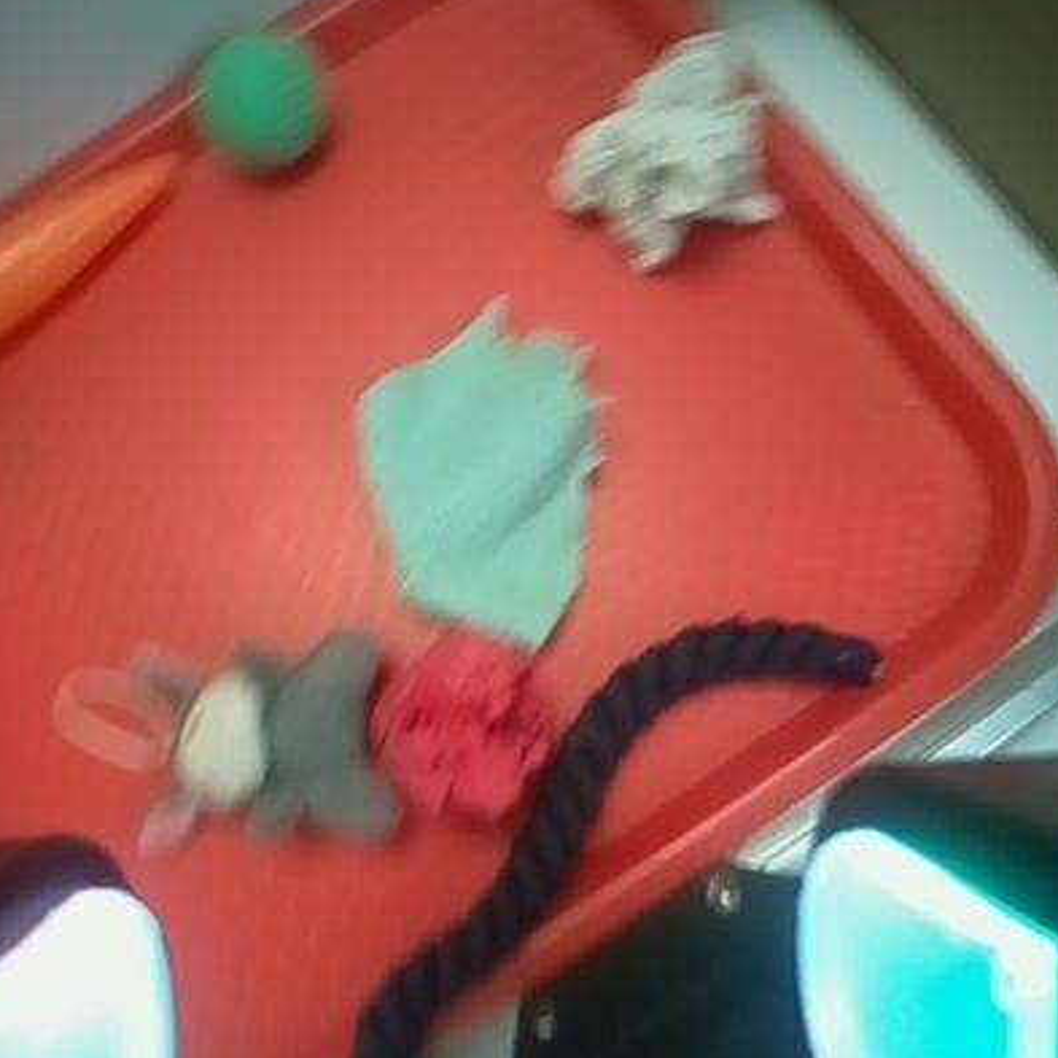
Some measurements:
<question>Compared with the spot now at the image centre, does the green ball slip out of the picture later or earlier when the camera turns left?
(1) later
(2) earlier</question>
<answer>(1) later</answer>
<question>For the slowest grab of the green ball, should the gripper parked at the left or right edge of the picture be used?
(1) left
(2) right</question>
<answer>(2) right</answer>
